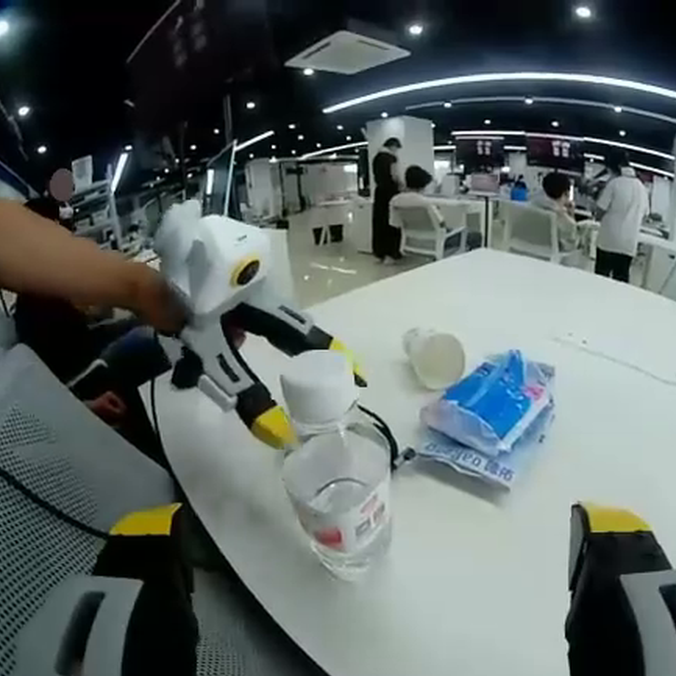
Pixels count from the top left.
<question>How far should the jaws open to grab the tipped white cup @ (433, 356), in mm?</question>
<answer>71 millimetres</answer>
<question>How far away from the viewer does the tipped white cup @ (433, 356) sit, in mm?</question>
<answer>397 millimetres</answer>
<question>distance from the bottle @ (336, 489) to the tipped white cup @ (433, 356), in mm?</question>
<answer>267 millimetres</answer>
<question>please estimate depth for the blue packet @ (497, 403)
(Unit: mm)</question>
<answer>322 millimetres</answer>
